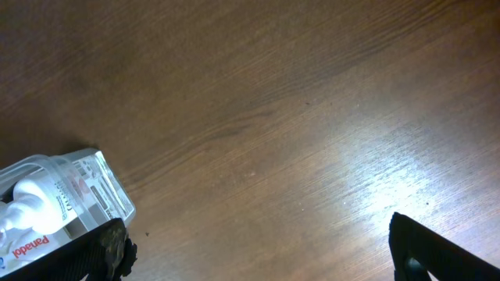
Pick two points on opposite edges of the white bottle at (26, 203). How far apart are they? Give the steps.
Physical size ≈ 5.5 cm
Endpoints: (18, 182), (39, 233)
Apparent size = sqrt((39 - 18)^2 + (233 - 182)^2) = 55 px
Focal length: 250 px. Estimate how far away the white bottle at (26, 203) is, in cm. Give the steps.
Distance from the camera = focal length * physical size / apparent size = 250 * 5.5 / 55 = 25.0 cm
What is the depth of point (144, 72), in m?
0.320
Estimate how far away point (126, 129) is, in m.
0.334
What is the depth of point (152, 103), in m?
0.327
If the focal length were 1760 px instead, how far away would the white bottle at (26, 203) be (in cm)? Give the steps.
Distance from the camera = focal length * physical size / apparent size = 1760 * 5.5 / 55 = 176.0 cm
